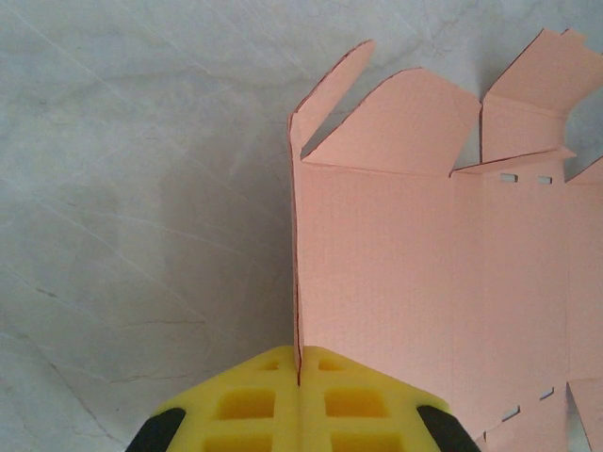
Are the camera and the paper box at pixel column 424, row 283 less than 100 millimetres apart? No.
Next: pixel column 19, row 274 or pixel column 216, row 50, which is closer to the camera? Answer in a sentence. Pixel column 19, row 274 is the nearer one.
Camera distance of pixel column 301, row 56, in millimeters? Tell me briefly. Approximately 146 millimetres.
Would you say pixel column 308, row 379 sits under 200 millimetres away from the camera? Yes.
